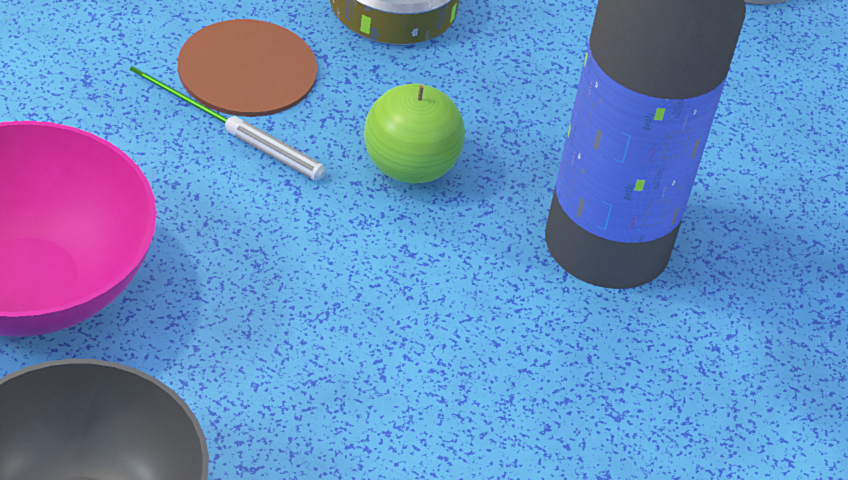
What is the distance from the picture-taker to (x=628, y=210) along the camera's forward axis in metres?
1.003

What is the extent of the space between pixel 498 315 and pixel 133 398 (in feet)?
0.729

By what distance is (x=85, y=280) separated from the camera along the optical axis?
100.5cm

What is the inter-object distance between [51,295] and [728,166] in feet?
1.394

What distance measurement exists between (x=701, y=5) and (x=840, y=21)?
1.205ft

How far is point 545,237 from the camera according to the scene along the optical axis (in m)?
1.072

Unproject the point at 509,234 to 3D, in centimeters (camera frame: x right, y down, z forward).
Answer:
(5.1, -0.3, 107.2)

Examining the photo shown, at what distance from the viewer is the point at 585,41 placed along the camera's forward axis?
1199mm

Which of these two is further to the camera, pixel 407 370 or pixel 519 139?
pixel 519 139

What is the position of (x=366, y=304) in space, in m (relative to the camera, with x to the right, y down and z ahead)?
(-0.032, 0.036, 1.022)

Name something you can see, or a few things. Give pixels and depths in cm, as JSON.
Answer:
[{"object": "screwdriver", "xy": [253, 136], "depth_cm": 108.9}]

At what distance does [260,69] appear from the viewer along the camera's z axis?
113.9 cm

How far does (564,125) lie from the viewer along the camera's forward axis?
1141 mm

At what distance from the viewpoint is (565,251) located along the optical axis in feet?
3.438

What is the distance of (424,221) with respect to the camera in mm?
1071

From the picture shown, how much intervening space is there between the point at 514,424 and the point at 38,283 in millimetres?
273

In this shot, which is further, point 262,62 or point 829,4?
point 829,4

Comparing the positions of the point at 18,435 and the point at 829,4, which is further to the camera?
the point at 829,4
